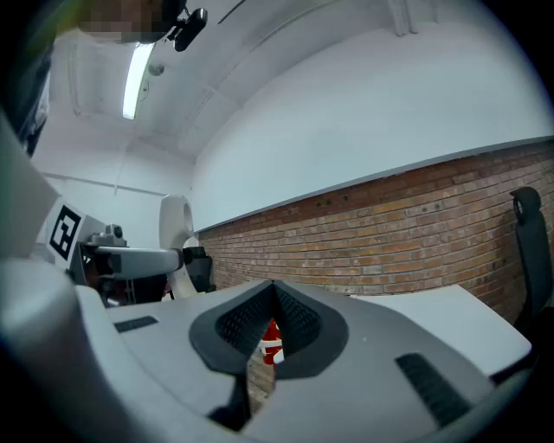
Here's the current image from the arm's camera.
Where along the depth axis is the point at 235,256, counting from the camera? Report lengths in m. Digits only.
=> 1.44
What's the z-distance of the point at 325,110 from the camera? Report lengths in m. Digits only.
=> 0.75
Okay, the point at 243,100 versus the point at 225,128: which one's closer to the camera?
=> point at 243,100
